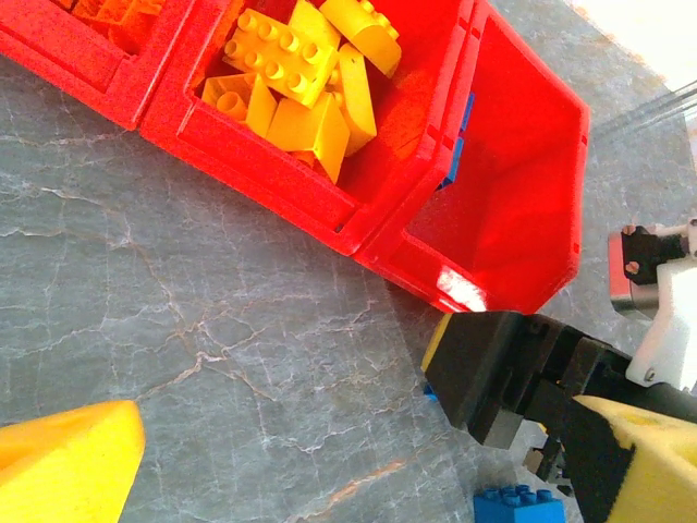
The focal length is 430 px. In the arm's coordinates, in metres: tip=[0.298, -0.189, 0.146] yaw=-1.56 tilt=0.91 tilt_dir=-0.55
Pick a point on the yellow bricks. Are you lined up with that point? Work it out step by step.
Yellow bricks: pixel (294, 76)
Where the gripper would land, going straight down: (192, 403)
Error right in the image ≈ 0.025 m
Error up in the image ≈ 0.158 m
Image right, in the arm's axes = (cos(yaw), sin(yaw)) = (cos(-1.56), sin(-1.56)) = (0.011, -1.000)
Image up, in the arm's axes = (-sin(yaw), cos(yaw)) = (1.000, 0.011)
Move = error right * image right + error up * image up = 0.025 * (0.011, -1.000) + 0.158 * (1.000, 0.011) = (0.158, -0.023) m
Target = tip + move = (0.298, -0.189) + (0.158, -0.023) = (0.456, -0.212) m
Distance to move = sqrt(0.158^2 + (-0.023)^2) = 0.160 m
Lined up (within 0.02 m)? 0.160 >= 0.02, so no
